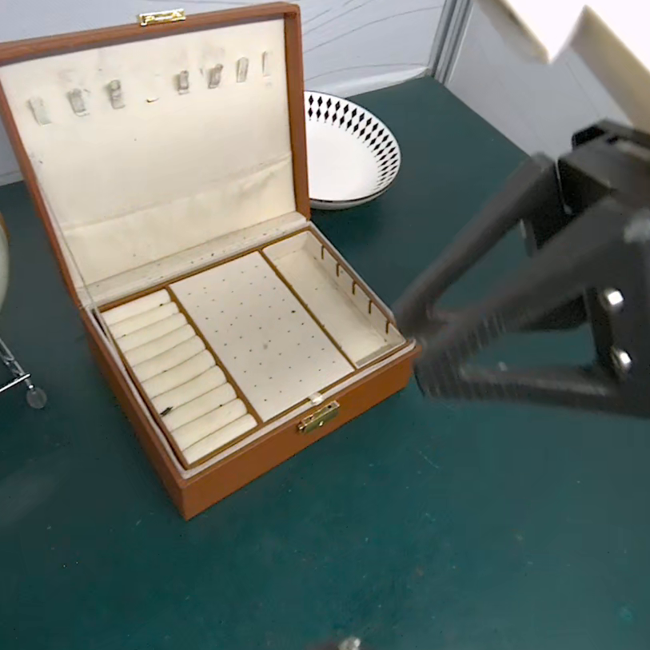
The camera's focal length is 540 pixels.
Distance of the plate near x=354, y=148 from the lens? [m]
0.692 m
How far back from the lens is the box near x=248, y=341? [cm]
43.4 cm
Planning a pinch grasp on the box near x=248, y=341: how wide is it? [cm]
23.0 cm
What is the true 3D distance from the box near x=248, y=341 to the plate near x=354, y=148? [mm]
369 mm
